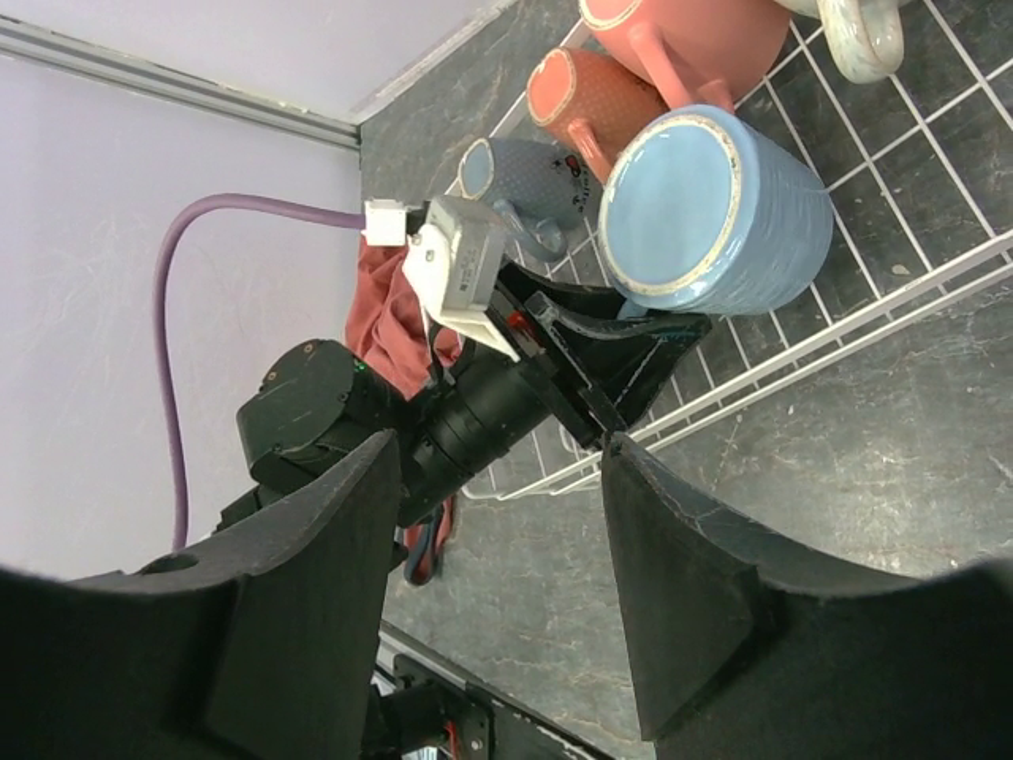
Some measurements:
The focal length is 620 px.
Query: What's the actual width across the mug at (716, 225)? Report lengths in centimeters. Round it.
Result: Around 12 cm.
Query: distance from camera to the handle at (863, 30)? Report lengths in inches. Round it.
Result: Around 11 in.
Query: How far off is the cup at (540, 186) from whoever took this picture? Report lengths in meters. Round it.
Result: Around 0.44 m.
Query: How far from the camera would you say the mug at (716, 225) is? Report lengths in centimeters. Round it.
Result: Around 29 cm.
